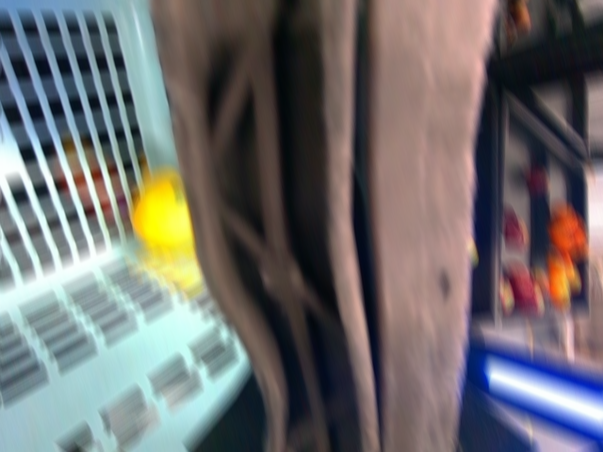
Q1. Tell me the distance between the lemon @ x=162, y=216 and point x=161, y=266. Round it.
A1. ~5 cm

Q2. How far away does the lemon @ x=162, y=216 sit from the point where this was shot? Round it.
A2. ~28 cm

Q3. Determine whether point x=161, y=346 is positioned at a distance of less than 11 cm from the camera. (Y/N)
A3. N

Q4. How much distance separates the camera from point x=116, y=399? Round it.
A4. ~21 cm

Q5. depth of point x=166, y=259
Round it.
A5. ~32 cm

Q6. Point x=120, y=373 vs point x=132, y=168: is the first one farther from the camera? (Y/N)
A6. N

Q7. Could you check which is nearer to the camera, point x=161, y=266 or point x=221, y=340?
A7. Point x=221, y=340

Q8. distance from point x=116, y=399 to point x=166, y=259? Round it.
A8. ~13 cm

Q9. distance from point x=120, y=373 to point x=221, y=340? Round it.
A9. ~6 cm

